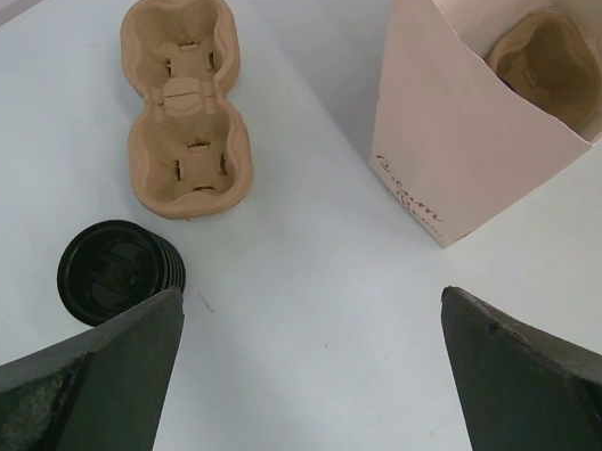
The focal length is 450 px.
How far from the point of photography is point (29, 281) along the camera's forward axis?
1.478 ft

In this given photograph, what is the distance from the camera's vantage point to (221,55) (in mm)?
414

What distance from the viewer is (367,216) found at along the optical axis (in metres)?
0.435

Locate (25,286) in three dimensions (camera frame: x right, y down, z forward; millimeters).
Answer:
(-276, 61, 450)

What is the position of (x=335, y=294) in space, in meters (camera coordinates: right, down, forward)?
(0.033, 0.066, 0.423)

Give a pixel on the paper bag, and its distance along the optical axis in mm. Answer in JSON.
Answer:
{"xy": [448, 140], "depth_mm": 253}

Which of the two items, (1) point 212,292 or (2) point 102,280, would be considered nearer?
(2) point 102,280

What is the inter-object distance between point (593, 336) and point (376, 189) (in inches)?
9.59

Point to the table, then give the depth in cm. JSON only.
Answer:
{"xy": [290, 322], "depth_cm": 42.2}

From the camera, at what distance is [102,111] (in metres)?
0.480

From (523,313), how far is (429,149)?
0.218 meters

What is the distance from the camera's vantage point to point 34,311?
0.444 metres

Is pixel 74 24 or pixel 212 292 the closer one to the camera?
pixel 212 292

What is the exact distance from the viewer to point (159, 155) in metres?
0.415

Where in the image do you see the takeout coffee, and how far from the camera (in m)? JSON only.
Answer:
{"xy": [119, 273], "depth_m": 0.385}

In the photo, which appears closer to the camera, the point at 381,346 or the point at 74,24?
the point at 381,346

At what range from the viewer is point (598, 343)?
1.296 ft

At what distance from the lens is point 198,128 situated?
16.56 inches

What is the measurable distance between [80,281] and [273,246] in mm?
171

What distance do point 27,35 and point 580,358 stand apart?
23.53 inches
